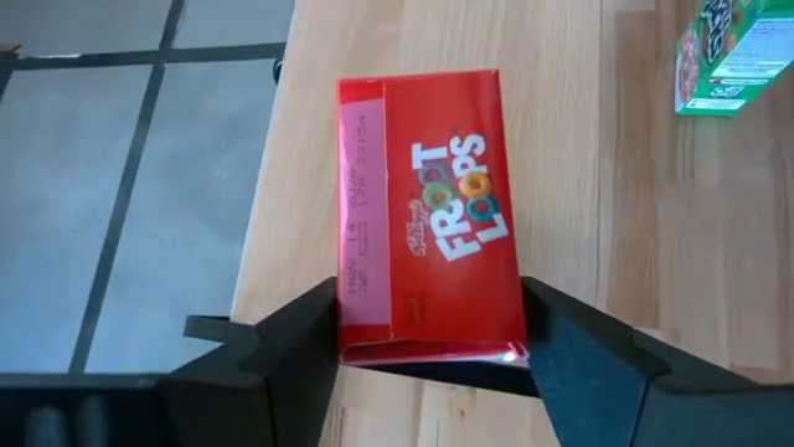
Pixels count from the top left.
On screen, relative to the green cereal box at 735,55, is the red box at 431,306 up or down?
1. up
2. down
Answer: 2
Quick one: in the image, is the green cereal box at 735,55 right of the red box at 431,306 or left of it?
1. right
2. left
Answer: 1
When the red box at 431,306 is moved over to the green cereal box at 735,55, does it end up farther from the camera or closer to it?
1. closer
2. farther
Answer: 2
